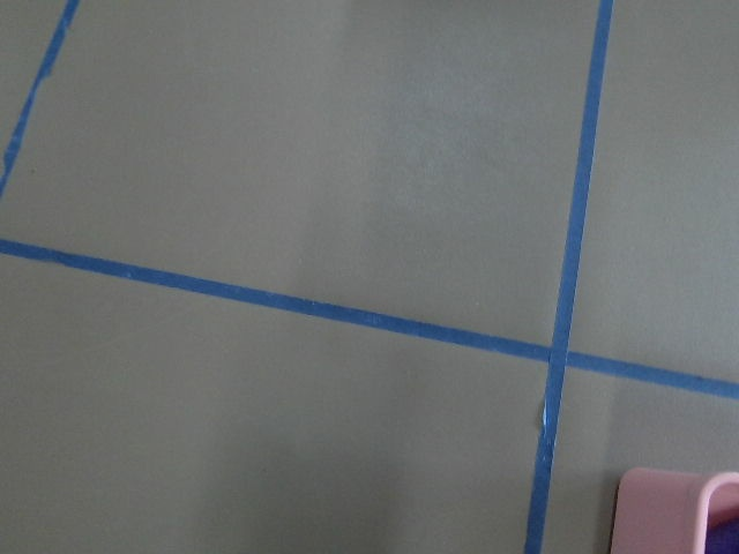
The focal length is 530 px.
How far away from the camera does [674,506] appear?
250 millimetres

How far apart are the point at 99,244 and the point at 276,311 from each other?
133 mm

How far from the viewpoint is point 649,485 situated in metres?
0.283

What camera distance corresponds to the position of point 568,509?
0.324 m

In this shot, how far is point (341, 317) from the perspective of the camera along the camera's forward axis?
0.353 m

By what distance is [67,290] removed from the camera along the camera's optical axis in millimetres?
362

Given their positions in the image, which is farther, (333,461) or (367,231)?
(367,231)

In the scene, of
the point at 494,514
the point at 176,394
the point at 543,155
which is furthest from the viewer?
the point at 543,155

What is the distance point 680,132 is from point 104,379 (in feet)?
1.404

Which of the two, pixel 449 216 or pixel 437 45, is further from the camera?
pixel 437 45

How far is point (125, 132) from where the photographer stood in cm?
38.8

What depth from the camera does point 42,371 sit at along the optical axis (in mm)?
351

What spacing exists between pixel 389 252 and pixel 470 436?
0.427ft

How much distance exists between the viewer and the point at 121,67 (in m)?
0.400

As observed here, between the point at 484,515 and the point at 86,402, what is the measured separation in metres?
0.262

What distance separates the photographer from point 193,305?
0.358 m

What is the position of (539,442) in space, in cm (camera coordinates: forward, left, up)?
(33.3, -10.5, -10.4)

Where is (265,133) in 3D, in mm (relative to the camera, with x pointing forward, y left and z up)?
(384, 76, 102)

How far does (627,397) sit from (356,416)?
172 millimetres

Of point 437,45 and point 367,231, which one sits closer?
point 367,231

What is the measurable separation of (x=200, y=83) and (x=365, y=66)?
0.123m

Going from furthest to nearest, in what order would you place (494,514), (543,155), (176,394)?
(543,155)
(176,394)
(494,514)

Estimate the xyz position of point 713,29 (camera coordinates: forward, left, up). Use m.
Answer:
(0.393, -0.253, 0.182)
